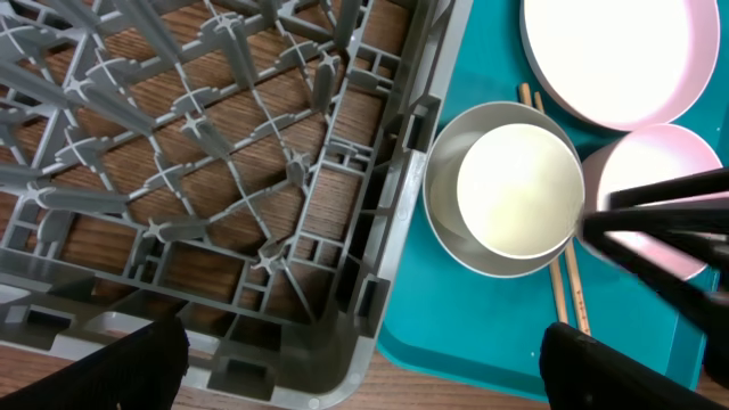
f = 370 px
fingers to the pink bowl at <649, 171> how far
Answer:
28.4 centimetres
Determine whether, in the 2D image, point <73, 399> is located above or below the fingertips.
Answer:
Below
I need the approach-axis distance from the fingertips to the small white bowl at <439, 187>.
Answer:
13.8 centimetres
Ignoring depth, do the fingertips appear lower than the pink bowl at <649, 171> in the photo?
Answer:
Yes
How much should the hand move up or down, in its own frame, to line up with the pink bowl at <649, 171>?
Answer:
Down 2.5 centimetres
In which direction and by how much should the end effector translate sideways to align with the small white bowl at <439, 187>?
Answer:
Right 4.5 centimetres
